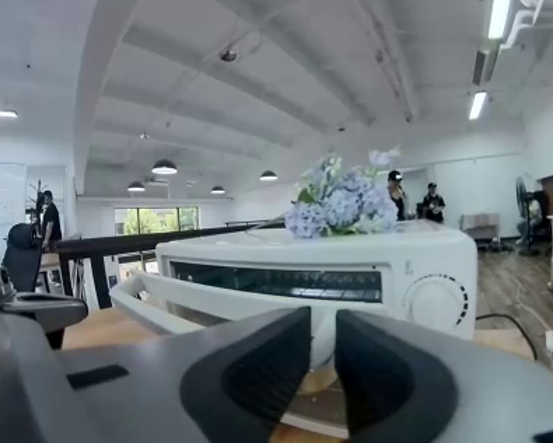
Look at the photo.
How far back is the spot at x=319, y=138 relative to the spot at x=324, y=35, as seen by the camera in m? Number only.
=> 3.69
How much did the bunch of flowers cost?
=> The photo can't tell us what the flowers cost.
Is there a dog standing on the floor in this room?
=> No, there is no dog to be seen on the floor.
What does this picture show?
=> A gripper's dark jaws reach toward a white toaster oven topped with bluish-purple flowers, in a large white room with hanging lamps and a few people in the background.
